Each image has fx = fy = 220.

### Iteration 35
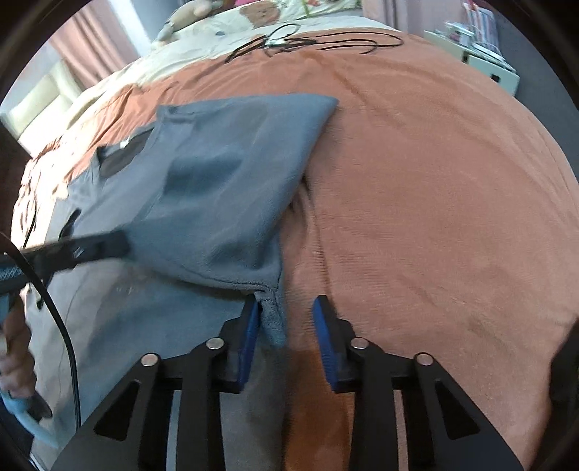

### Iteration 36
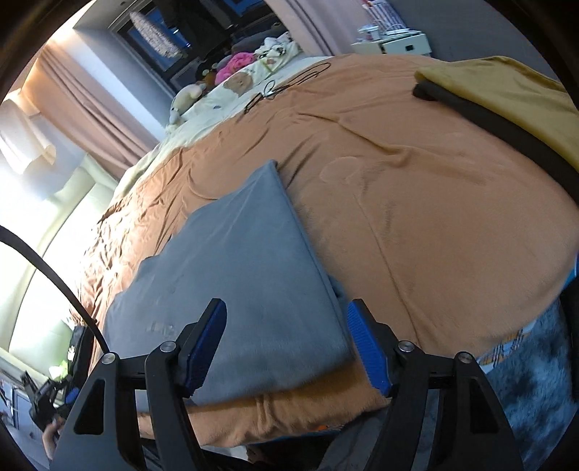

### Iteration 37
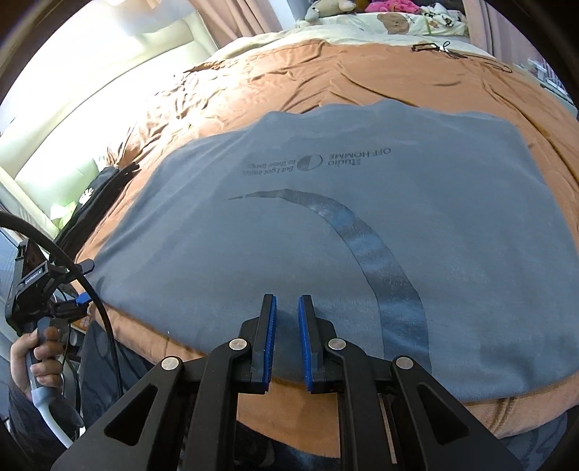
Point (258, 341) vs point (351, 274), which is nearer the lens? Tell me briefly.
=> Point (258, 341) and point (351, 274) differ in depth, and the closer of them is point (258, 341).
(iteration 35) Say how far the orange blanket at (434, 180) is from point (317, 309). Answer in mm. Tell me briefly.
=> The direct distance between the orange blanket at (434, 180) and point (317, 309) works out to 125 millimetres.
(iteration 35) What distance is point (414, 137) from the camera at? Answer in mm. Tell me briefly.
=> The range from the camera to point (414, 137) is 158 millimetres.
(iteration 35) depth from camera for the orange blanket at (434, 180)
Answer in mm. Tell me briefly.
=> The z-distance from the camera to the orange blanket at (434, 180) is 139 millimetres.
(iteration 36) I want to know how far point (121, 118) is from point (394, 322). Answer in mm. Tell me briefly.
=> The distance of point (121, 118) from point (394, 322) is about 2013 millimetres.
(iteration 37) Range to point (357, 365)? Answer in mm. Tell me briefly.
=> The range from the camera to point (357, 365) is 68 millimetres.
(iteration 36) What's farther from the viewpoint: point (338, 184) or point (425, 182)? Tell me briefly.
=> Of point (338, 184) and point (425, 182), the one farther from the camera is point (338, 184).
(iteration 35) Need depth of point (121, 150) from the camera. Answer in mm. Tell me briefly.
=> Measured from the camera, point (121, 150) is 283 millimetres away.
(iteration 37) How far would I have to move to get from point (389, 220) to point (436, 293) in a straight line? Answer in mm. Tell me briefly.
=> Measured in 3D, the distance from point (389, 220) to point (436, 293) is 52 millimetres.
